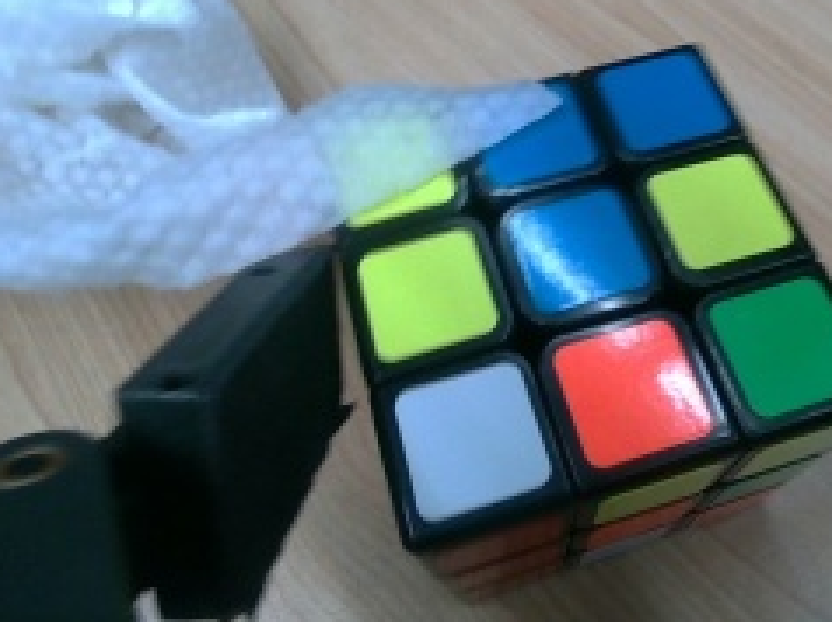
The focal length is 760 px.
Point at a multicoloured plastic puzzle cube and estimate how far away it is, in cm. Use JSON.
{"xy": [613, 354], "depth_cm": 7.6}
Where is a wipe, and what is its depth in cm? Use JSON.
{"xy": [71, 148], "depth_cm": 11.9}
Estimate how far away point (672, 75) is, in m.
0.09
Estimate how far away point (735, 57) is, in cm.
18.1
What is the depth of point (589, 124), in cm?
8.8
